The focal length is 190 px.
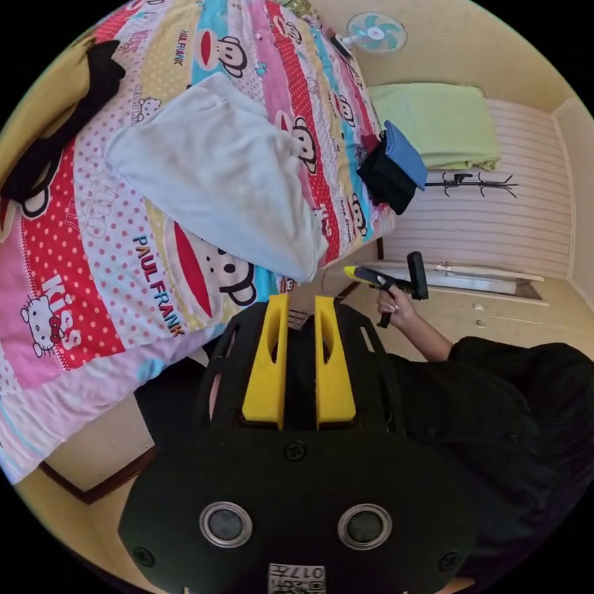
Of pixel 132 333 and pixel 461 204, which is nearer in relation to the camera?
pixel 132 333

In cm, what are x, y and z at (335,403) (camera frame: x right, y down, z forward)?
(1.4, 3.9, 6.4)

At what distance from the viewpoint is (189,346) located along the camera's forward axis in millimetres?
338

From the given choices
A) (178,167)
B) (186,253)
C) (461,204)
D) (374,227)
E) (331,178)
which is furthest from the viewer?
(461,204)

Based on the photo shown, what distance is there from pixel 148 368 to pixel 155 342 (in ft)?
0.184

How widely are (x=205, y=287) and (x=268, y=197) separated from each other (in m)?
0.223

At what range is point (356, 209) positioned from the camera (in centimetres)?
83.0

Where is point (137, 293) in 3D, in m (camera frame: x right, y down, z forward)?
(-0.261, -0.007, 0.251)

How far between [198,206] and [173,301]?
0.167m

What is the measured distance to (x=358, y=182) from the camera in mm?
832

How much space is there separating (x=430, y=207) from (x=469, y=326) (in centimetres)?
166.3

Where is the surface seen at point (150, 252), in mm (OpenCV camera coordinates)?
(-244, -74, 261)

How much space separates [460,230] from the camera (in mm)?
1844

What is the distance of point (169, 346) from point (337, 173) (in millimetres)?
809

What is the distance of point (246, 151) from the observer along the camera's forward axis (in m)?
0.316

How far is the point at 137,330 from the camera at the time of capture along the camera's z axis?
0.246m

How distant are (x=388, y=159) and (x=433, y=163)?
1.774 metres

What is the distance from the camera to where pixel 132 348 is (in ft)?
0.793

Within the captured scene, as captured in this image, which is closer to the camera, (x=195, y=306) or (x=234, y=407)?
(x=234, y=407)

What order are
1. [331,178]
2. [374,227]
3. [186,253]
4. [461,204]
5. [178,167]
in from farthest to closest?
[461,204] > [374,227] > [331,178] > [186,253] > [178,167]

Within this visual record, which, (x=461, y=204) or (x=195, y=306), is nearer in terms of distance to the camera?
(x=195, y=306)

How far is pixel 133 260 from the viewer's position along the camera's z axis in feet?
0.796

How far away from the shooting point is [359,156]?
2.655 ft
